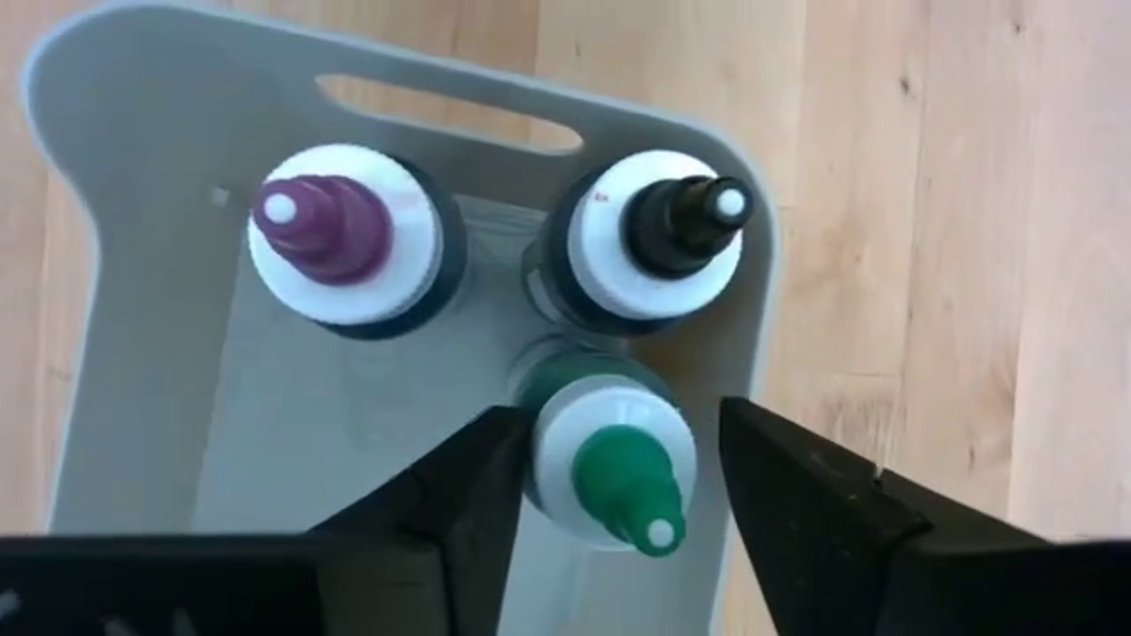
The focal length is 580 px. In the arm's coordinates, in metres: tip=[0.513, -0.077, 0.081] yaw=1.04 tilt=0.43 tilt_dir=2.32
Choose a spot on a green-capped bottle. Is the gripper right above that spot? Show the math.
Green-capped bottle: pixel (608, 463)
Going straight down, the gripper lands at: (623, 418)
Error right in the picture ≈ -0.008 m
Error up in the picture ≈ -0.002 m
Picture right, in the arm's axes = (cos(yaw), sin(yaw)) = (cos(1.04), sin(1.04)) = (0.506, 0.862)
Picture up, in the arm's axes = (-sin(yaw), cos(yaw)) = (-0.862, 0.506)
Move = error right × picture right + error up × picture up = -0.008 × (0.506, 0.862) + (-0.002) × (-0.862, 0.506) = (-0.002, -0.008) m
Goal = tip + move = (0.513, -0.077) + (-0.002, -0.008) = (0.511, -0.085) m
Distance to move = √((-0.002)² + (-0.008)²) = 0.008 m
Lined up (within 0.02 m)? 0.008 < 0.02, so yes
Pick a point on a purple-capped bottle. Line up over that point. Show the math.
Purple-capped bottle: pixel (341, 239)
Going straight down, the gripper lands at: (623, 418)
Error right in the picture ≈ -0.044 m
Error up in the picture ≈ 0.028 m
Picture right, in the arm's axes = (cos(yaw), sin(yaw)) = (cos(1.04), sin(1.04)) = (0.506, 0.862)
Picture up, in the arm's axes = (-sin(yaw), cos(yaw)) = (-0.862, 0.506)
Move = error right × picture right + error up × picture up = -0.044 × (0.506, 0.862) + 0.028 × (-0.862, 0.506) = (-0.046, -0.024) m
Goal = tip + move = (0.513, -0.077) + (-0.046, -0.024) = (0.467, -0.101) m
Distance to move = √((-0.046)² + (-0.024)²) = 0.052 m
Lined up before moving (within 0.02 m)? 0.052 ≥ 0.02, so no
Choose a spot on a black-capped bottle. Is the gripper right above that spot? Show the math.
Black-capped bottle: pixel (658, 239)
Going straight down, the gripper lands at: (623, 418)
Error right in the picture ≈ -0.002 m
Error up in the picture ≈ 0.029 m
Picture right, in the arm's axes = (cos(yaw), sin(yaw)) = (cos(1.04), sin(1.04)) = (0.506, 0.862)
Picture up, in the arm's axes = (-sin(yaw), cos(yaw)) = (-0.862, 0.506)
Move = error right × picture right + error up × picture up = -0.002 × (0.506, 0.862) + 0.029 × (-0.862, 0.506) = (-0.026, 0.013) m
Goal = tip + move = (0.513, -0.077) + (-0.026, 0.013) = (0.487, -0.064) m
Distance to move = √((-0.026)² + 0.013²) = 0.029 m
Lined up (within 0.02 m)? 0.029 ≥ 0.02, so no
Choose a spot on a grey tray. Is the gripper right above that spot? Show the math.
Grey tray: pixel (122, 265)
Going straight down, the gripper lands at: (623, 418)
Error right in the picture ≈ -0.105 m
Error up in the picture ≈ 0.031 m
Picture right, in the arm's axes = (cos(yaw), sin(yaw)) = (cos(1.04), sin(1.04)) = (0.506, 0.862)
Picture up, in the arm's axes = (-sin(yaw), cos(yaw)) = (-0.862, 0.506)
Move = error right × picture right + error up × picture up = -0.105 × (0.506, 0.862) + 0.031 × (-0.862, 0.506) = (-0.080, -0.075) m
Goal = tip + move = (0.513, -0.077) + (-0.080, -0.075) = (0.433, -0.152) m
Distance to move = √((-0.080)² + (-0.075)²) = 0.110 m
Lined up (within 0.02 m)? 0.110 ≥ 0.02, so no
